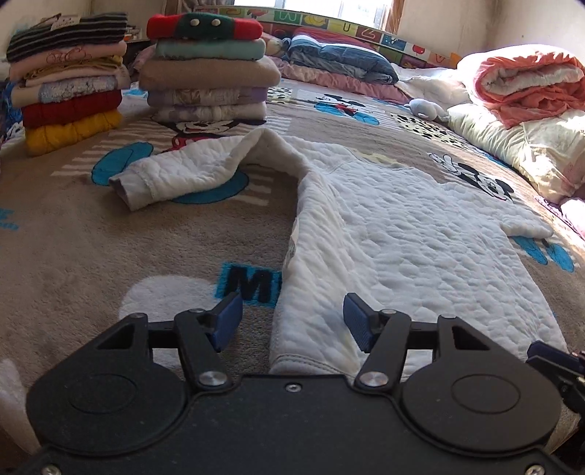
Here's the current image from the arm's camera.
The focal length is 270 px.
Question: Estimate the camera's range to the plush cartoon blanket at (109,255).
Answer: around 0.170 metres

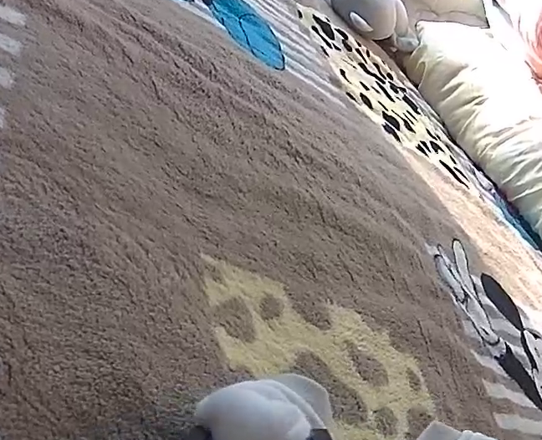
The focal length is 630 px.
Question: Estimate the camera's range to the spot at (196,172).
Answer: around 0.257 metres

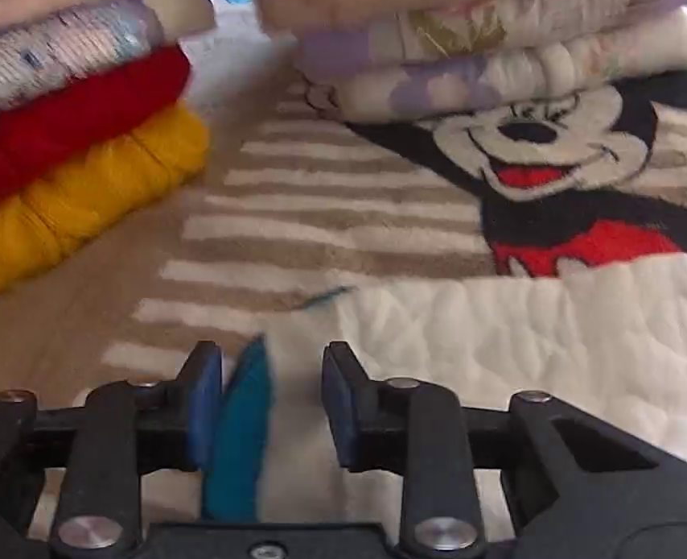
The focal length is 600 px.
Question: Estimate the camera's range to the garment at (242,424).
Answer: around 0.159 metres

